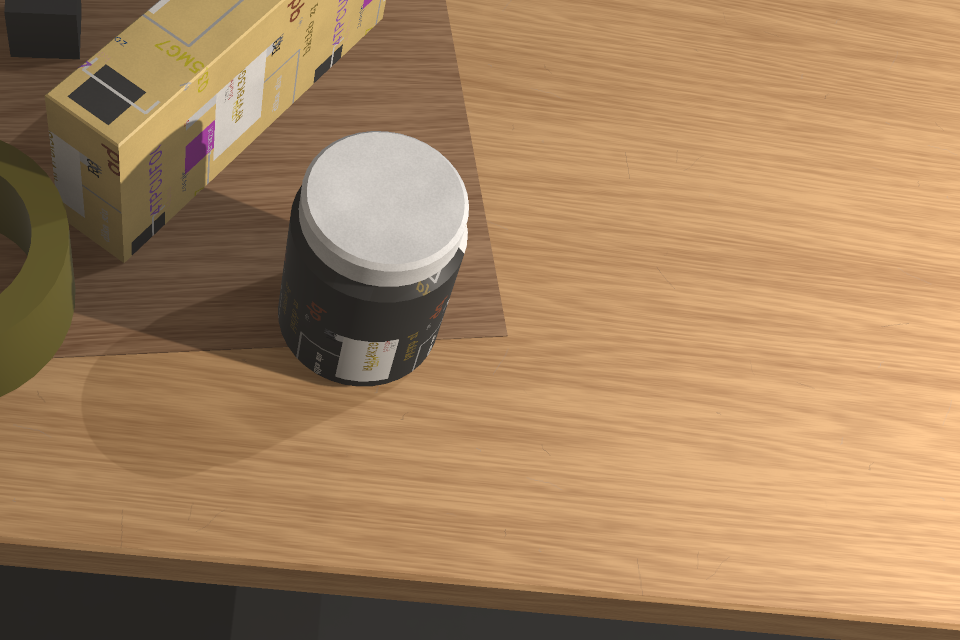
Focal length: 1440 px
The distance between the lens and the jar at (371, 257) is 53 centimeters.
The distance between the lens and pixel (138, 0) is 69 centimeters.
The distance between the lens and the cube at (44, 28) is 65 centimeters.
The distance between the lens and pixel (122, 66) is 56 centimeters.
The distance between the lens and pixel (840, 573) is 61 centimeters.
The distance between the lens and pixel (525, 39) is 73 centimeters.
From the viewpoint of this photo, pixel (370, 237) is 53 centimeters away.
